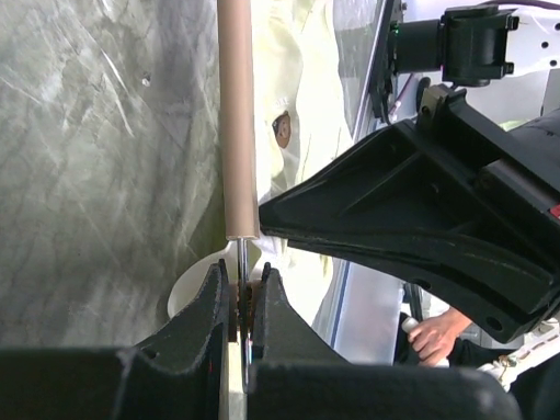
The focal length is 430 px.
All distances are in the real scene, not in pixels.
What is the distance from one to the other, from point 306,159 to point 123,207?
17.8cm

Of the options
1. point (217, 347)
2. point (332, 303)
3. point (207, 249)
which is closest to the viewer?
point (217, 347)

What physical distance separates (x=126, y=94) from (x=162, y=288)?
0.265 ft

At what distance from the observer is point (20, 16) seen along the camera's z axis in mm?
119

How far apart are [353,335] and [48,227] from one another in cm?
43.6

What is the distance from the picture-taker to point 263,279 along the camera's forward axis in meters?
0.129

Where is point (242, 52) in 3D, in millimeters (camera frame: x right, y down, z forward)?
(-13, -53, 147)

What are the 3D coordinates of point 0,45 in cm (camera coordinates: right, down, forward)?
(-7.6, -4.4, 11.4)

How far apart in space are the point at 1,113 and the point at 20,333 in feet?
0.208

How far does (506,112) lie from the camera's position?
2.615ft

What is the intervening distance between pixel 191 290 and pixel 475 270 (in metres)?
0.116

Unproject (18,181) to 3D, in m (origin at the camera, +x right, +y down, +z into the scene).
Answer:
(-0.075, -0.008, 0.120)

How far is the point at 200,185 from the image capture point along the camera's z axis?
0.671ft

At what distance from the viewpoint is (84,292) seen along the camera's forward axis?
0.144 metres

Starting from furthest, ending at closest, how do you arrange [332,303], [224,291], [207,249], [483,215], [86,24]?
[332,303], [207,249], [483,215], [86,24], [224,291]

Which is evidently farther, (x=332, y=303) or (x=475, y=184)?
(x=332, y=303)

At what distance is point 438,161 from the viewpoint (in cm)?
18.4

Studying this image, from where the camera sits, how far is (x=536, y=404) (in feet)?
3.143

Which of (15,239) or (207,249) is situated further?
(207,249)

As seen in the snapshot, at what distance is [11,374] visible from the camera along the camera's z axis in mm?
31

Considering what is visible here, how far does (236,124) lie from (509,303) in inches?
5.05

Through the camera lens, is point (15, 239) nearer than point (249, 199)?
Yes

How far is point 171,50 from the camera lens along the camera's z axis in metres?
0.180
